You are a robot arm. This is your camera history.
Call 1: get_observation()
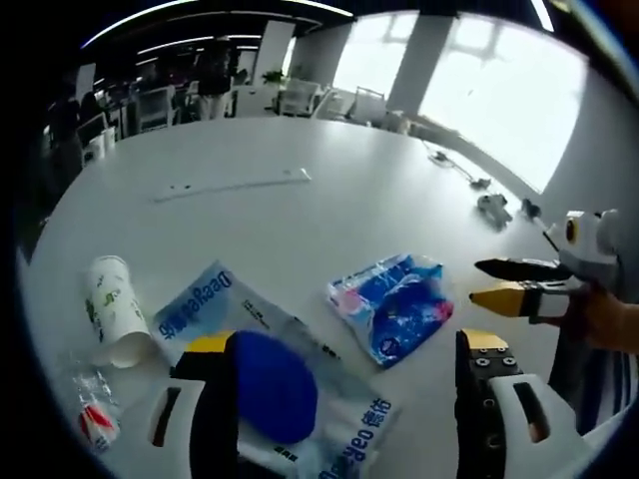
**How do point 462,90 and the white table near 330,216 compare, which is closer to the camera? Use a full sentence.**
Of point 462,90 and the white table near 330,216, the shallower in depth is the white table near 330,216.

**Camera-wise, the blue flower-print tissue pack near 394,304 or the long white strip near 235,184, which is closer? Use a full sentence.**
Measured from the camera, the closer of the blue flower-print tissue pack near 394,304 and the long white strip near 235,184 is the blue flower-print tissue pack.

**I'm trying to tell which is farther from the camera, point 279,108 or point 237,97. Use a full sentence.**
Between point 279,108 and point 237,97, the more distant from the lens is point 279,108.

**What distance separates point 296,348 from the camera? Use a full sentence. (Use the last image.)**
Point 296,348 has a depth from the camera of 16.3 cm.

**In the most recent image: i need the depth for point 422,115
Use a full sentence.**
The depth at point 422,115 is 212.6 cm.

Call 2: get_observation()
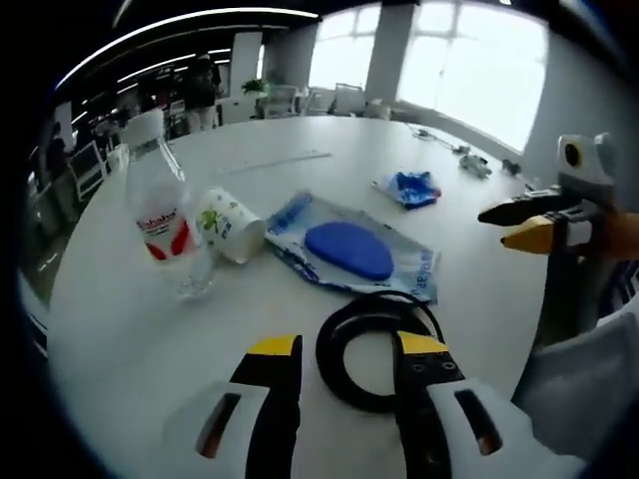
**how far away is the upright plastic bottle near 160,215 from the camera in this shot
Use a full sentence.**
The range from the camera to the upright plastic bottle near 160,215 is 10.8 cm.

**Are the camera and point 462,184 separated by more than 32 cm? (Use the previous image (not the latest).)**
Yes.

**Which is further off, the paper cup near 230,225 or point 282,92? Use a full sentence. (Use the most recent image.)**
Of the paper cup near 230,225 and point 282,92, the one sitting further away is point 282,92.

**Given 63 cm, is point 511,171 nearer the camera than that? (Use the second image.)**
No.

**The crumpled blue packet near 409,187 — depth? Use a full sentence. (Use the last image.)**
The camera sees the crumpled blue packet near 409,187 at a depth of 39.8 cm.

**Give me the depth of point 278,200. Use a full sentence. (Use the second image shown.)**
Point 278,200 lies at roughly 32.4 cm from the camera.

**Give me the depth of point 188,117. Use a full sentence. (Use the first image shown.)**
Measured from the camera, point 188,117 is 189.0 cm away.

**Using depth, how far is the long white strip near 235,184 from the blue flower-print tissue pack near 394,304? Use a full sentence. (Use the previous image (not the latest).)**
The actual distance between the long white strip near 235,184 and the blue flower-print tissue pack near 394,304 is close to 31.8 cm.

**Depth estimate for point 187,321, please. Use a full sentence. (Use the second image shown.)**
The camera is separated from point 187,321 by 15.6 cm.

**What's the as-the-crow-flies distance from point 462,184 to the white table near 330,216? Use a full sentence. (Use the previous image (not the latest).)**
Measured in 3D, the distance from point 462,184 to the white table near 330,216 is 67.2 cm.

